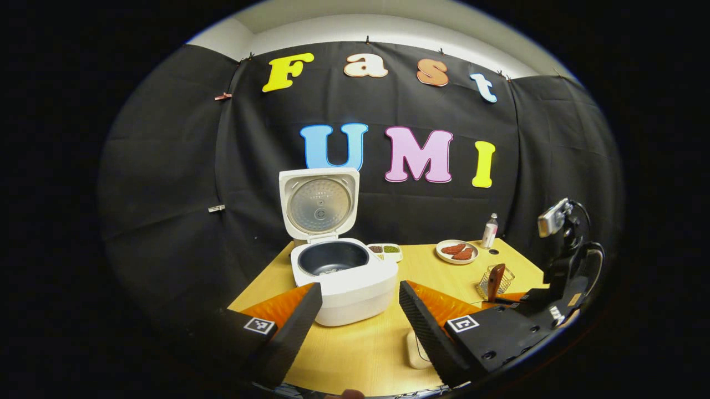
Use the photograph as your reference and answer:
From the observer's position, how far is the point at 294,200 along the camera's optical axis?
48.8 cm

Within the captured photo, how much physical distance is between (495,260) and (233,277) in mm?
1379

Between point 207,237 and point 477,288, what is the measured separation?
120.6cm

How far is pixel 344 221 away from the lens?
1.921ft

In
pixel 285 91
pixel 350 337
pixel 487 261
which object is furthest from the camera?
pixel 285 91

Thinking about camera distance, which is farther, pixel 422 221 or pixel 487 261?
pixel 422 221

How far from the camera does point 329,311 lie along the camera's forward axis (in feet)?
0.985

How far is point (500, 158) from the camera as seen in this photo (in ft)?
2.499

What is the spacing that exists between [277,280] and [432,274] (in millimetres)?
576

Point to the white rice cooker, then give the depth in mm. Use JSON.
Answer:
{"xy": [344, 277], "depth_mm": 327}

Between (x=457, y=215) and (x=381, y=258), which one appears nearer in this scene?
(x=381, y=258)

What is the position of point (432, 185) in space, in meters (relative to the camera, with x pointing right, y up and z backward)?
(0.378, 0.103, -0.820)

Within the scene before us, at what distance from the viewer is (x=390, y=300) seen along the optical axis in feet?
1.256

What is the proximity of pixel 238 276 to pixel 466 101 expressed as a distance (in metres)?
1.752

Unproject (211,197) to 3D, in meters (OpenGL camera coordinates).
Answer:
(-0.765, 0.037, -0.705)

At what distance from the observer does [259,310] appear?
0.279ft

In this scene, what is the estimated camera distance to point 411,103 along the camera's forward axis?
720 mm

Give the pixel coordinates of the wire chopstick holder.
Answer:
(502, 274)

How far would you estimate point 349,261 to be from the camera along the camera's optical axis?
558mm
